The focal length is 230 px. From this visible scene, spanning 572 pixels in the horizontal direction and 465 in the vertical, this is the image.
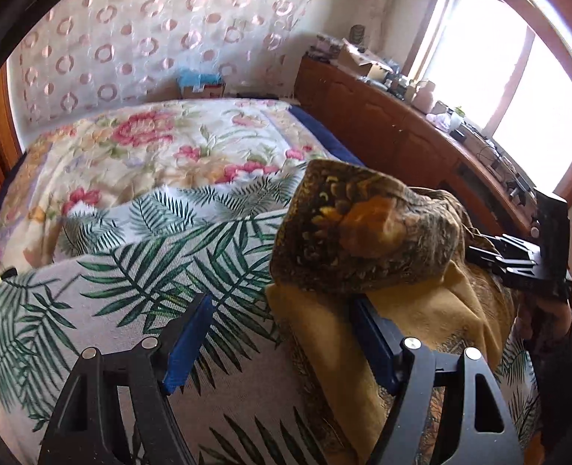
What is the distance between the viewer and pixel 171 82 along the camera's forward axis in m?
1.240

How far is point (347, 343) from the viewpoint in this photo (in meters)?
0.091

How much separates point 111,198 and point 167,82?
132.1 cm

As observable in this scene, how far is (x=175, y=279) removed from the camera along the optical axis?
12.9 centimetres

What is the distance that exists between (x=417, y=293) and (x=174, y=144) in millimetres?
778

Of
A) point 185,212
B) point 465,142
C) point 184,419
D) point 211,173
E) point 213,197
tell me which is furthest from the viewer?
point 465,142

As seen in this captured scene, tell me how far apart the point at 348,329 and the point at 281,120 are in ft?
3.403

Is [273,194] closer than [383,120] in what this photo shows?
Yes

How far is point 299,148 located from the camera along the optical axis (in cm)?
82.3

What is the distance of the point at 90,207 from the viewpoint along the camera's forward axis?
38.9 cm

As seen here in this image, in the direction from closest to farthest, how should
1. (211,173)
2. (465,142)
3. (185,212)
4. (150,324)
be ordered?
(150,324)
(185,212)
(211,173)
(465,142)

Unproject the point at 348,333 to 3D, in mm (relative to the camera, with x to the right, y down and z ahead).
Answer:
(29, 46, 95)

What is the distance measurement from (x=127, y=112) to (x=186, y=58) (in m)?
0.799

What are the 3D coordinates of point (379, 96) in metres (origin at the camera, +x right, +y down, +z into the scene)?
(0.576, -0.837, 1.139)

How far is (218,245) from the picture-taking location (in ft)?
0.499

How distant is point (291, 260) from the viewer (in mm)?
102

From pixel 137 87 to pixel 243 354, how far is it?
1808mm

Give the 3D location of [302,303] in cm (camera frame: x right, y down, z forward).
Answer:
(0.7, 3.3, 10.1)

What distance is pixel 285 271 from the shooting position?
0.104 metres

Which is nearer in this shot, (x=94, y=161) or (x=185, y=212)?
(x=185, y=212)

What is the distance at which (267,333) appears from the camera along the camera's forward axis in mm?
121

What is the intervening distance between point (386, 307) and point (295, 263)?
0.062 meters

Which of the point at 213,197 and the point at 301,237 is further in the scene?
the point at 213,197
